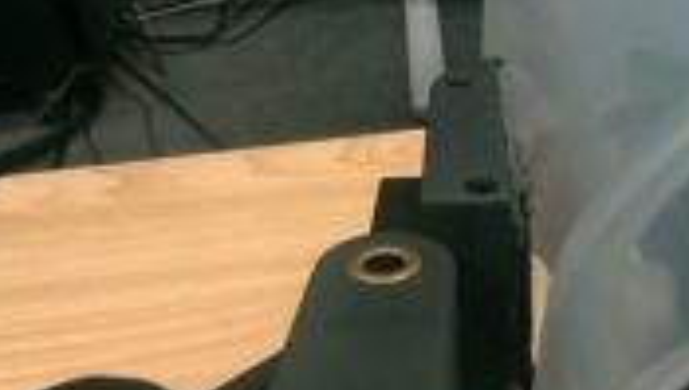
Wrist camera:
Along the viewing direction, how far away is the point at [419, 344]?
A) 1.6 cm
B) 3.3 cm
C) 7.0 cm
C
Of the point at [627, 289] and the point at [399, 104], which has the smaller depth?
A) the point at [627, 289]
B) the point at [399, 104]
A
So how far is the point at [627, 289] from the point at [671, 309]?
0.6 cm
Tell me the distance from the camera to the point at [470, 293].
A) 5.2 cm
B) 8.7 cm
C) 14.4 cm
B
